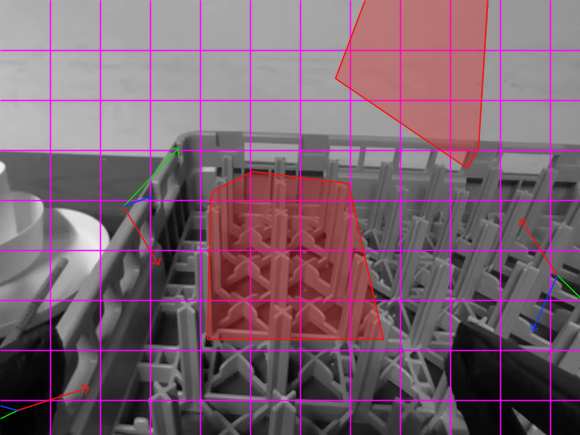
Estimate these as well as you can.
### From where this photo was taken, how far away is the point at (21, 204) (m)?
About 0.369 metres.

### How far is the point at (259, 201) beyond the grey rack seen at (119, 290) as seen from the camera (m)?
The point at (259, 201) is 0.210 metres farther back.

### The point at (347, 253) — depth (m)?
It's about 0.325 metres away.

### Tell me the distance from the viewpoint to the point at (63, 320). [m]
0.184 metres.

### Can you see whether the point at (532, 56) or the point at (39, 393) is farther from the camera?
Looks like the point at (532, 56).

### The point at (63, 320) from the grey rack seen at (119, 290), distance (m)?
My estimate is 0.054 metres.

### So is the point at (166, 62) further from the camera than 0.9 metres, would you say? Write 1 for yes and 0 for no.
0

